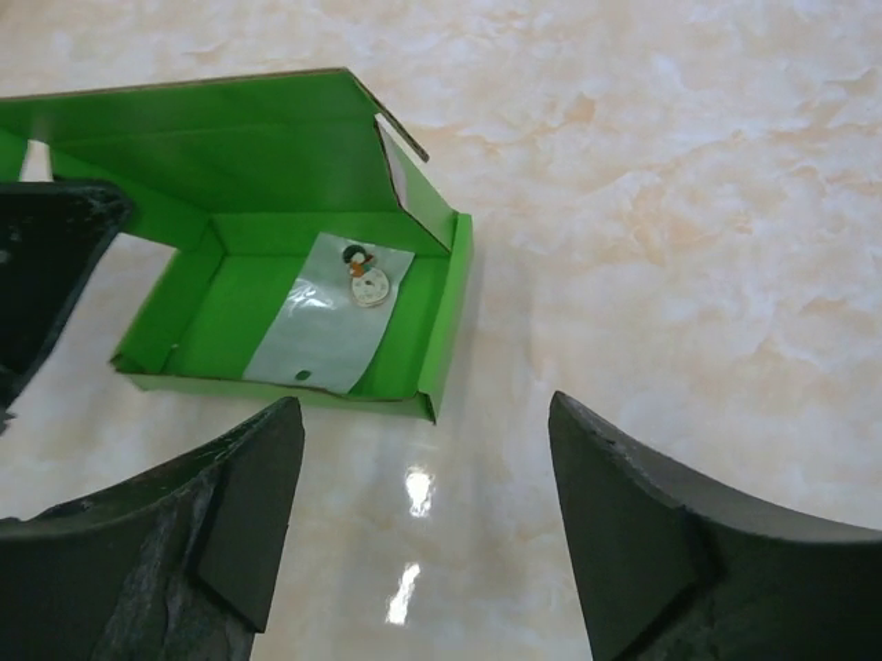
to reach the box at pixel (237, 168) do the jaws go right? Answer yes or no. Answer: No
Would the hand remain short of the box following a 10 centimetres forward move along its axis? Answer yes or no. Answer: No
